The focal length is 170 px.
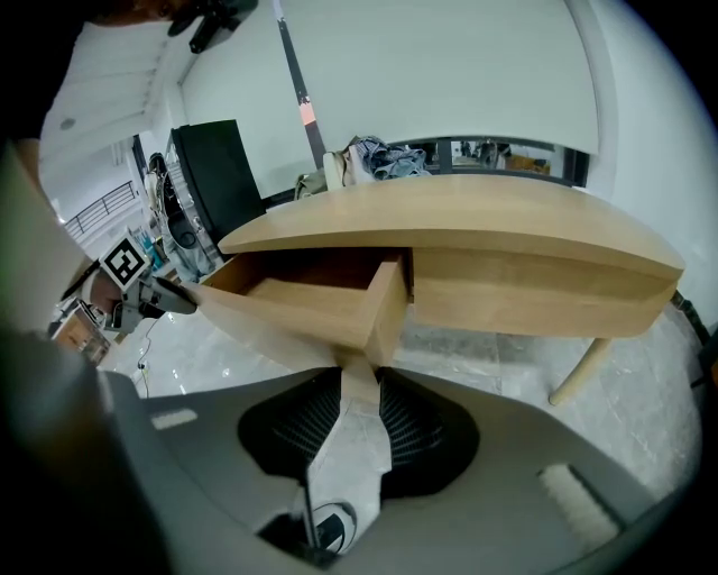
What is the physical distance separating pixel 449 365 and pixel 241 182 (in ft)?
4.234

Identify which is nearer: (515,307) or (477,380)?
(515,307)

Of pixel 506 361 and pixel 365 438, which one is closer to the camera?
pixel 365 438

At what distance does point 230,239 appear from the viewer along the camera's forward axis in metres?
0.276

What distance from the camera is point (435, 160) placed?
0.819m

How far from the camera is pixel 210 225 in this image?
672 millimetres

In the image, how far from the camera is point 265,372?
52.3 cm

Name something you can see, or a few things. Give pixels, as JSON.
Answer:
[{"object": "open drawer box", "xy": [302, 294]}]

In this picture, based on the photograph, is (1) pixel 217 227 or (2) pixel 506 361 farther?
(1) pixel 217 227

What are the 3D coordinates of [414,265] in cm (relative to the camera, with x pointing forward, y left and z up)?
(16.0, -5.1, 1.9)

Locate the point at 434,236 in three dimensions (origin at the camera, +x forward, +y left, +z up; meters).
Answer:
(0.117, -0.053, 0.036)

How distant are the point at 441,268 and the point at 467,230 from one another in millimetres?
51

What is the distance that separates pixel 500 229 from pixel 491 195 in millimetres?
131

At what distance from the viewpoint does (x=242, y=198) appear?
0.793 m

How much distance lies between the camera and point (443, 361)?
44.7 cm

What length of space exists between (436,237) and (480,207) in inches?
3.10

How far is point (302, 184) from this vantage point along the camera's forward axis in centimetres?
94.7

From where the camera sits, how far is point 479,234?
10.2cm
